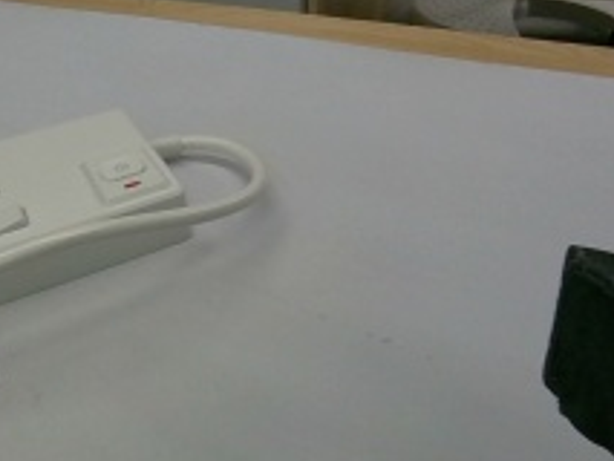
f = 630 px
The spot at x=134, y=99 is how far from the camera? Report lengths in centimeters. 36.0 centimeters
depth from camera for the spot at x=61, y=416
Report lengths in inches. 7.4 inches
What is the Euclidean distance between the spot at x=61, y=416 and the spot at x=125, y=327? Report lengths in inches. 1.6 inches
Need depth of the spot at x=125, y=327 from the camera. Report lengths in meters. 0.219 meters
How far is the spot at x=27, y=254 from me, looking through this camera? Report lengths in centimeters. 21.8 centimeters
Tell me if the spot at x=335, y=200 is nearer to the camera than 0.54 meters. yes
